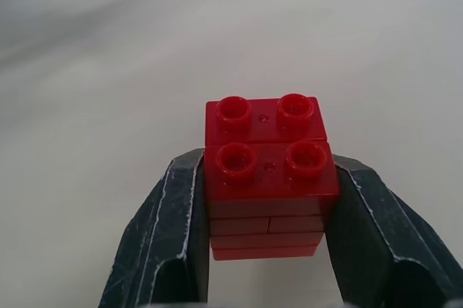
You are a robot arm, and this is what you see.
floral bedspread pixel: floral bedspread not found
